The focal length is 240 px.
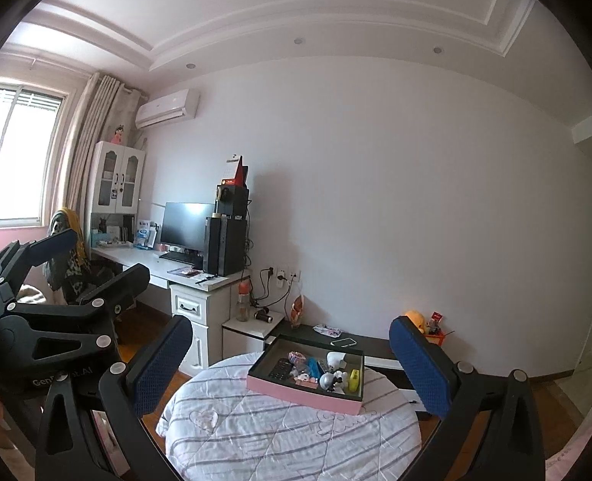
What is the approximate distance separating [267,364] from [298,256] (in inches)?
41.39

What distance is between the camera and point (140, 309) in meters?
2.04

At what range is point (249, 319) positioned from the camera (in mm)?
1473

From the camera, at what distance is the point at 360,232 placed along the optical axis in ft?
4.90

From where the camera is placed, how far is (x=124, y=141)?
190.6 centimetres

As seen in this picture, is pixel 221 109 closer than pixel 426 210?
No

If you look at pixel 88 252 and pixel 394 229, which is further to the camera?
pixel 88 252

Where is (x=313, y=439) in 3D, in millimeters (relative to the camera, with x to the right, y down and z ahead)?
(39, 387, 338)

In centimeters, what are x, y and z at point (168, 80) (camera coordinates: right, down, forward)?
(-134.9, -174.7, 183.0)

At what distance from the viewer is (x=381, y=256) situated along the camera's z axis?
57.59 inches

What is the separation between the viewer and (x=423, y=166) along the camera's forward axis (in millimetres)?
1366

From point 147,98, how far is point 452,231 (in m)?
3.35

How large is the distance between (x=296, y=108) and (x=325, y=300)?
1.41m

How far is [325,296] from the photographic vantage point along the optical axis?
156.2 cm

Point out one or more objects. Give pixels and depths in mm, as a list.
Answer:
- quilted round table (286, 437): 342 mm

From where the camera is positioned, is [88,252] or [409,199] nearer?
[409,199]

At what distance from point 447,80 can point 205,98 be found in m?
2.11

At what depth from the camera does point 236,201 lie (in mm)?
1466
